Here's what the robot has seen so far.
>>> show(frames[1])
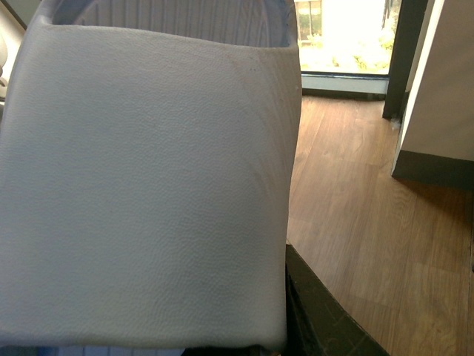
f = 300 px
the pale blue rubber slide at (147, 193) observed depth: 6.2 cm
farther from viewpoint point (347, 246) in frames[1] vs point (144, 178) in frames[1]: point (347, 246) in frames[1]
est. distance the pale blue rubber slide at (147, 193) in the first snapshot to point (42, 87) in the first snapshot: 3.5 cm
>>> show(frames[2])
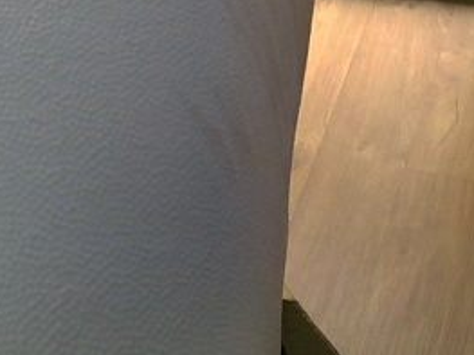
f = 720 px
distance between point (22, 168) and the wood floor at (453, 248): 69.4 cm
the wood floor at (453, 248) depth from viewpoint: 71.6 cm
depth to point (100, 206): 6.4 cm
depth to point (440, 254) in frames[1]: 60.3 cm
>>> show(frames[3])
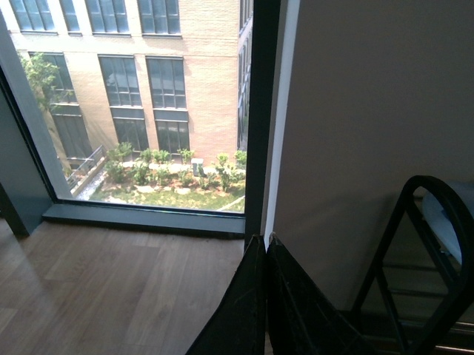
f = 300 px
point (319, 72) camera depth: 41.1 cm
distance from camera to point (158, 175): 107.4 cm
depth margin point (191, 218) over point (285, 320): 105.8 cm
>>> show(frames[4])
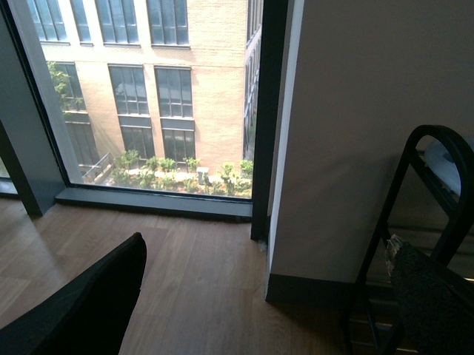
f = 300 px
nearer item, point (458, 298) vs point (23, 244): point (458, 298)
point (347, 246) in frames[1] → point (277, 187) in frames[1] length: 64.2 cm
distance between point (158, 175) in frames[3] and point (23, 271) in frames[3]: 53.0 cm
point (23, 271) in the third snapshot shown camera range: 94.8 cm
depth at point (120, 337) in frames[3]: 76.7 cm
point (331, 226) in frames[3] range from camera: 56.7 cm
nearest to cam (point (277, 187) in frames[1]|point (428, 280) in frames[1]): point (277, 187) in frames[1]
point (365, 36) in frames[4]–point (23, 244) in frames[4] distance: 114.4 cm
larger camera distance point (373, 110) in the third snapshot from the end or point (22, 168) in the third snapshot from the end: point (373, 110) in the third snapshot from the end
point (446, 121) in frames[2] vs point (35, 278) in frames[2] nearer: point (35, 278) in frames[2]
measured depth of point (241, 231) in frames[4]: 100.4 cm
